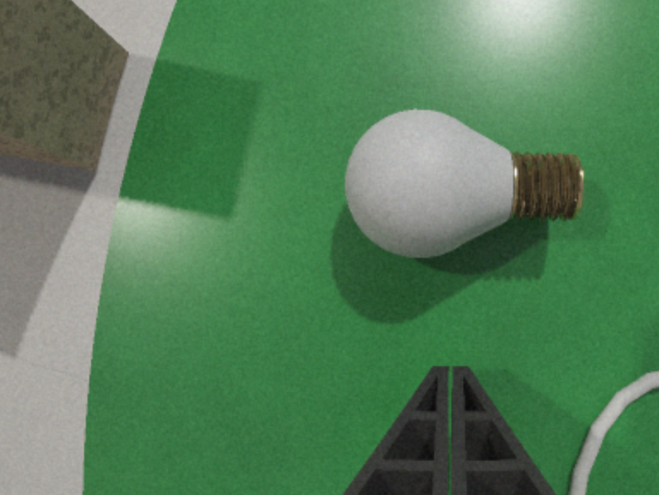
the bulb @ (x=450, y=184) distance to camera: 10.9 cm
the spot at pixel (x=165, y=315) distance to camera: 15.1 cm
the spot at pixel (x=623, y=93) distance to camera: 13.7 cm
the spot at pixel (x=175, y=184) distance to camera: 15.3 cm
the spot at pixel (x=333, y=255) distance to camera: 14.5 cm
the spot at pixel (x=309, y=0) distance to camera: 15.2 cm
